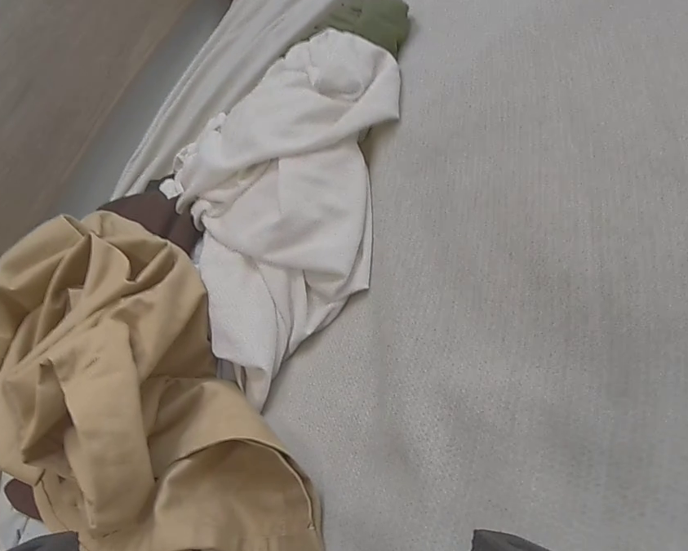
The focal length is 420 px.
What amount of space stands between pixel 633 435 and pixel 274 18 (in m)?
0.67

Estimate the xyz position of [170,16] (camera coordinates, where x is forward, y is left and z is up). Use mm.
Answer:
(873, 385, 623)

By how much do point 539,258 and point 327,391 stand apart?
108mm

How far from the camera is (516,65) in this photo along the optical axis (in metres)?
0.22

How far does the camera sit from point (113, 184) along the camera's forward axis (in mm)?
769

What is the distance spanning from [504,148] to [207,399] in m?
0.19

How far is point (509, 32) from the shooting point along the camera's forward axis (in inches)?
9.24

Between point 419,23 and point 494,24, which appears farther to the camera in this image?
point 419,23

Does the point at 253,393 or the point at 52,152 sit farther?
the point at 52,152

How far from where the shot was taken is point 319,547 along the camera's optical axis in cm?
14.9

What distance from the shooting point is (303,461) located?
17.9cm

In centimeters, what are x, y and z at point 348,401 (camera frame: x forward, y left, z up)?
(18.4, -0.3, -5.5)

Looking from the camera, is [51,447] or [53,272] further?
[53,272]

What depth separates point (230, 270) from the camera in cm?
23.4

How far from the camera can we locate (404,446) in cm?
15.5

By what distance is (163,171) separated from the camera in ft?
1.76

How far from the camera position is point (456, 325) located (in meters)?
0.17

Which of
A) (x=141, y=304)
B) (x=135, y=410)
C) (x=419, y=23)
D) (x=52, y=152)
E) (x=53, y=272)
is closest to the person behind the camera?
(x=135, y=410)

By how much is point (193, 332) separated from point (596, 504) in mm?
200

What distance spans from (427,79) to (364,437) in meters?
0.22

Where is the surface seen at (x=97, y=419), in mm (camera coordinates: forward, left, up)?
(153, 104, -60)

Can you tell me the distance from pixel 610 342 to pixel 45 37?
1.00 metres

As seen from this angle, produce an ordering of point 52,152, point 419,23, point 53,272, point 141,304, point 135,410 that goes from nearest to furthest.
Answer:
point 135,410, point 141,304, point 53,272, point 419,23, point 52,152
